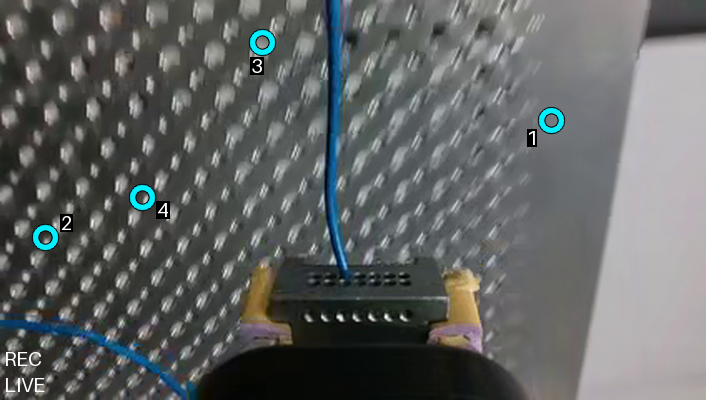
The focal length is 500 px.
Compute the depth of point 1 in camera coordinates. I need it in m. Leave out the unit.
0.241

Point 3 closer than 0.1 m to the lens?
No.

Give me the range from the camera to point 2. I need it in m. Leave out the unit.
0.260

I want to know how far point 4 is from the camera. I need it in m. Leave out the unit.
0.252

